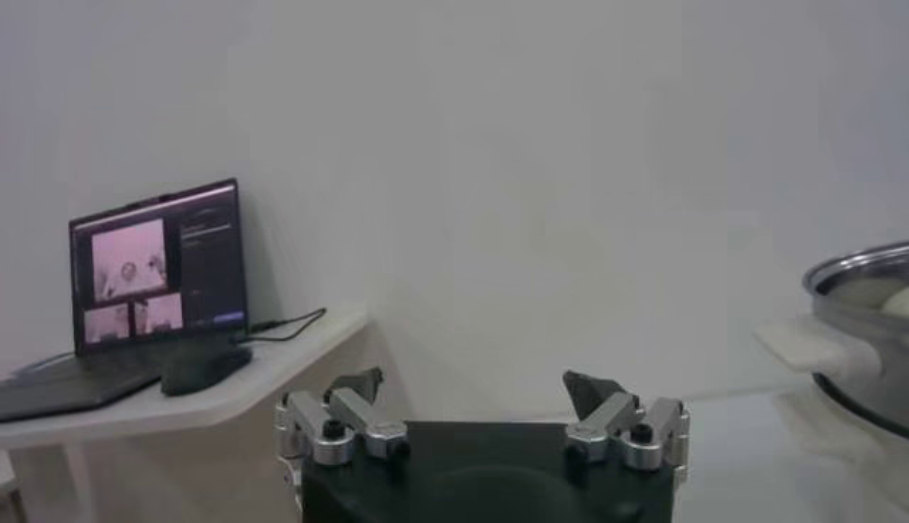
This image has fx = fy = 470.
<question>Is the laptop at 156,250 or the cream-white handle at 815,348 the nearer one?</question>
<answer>cream-white handle</answer>
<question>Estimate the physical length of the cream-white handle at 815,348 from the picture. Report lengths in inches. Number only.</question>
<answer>3.0</answer>
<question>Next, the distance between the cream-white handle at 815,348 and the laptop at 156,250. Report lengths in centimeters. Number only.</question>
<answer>90.9</answer>
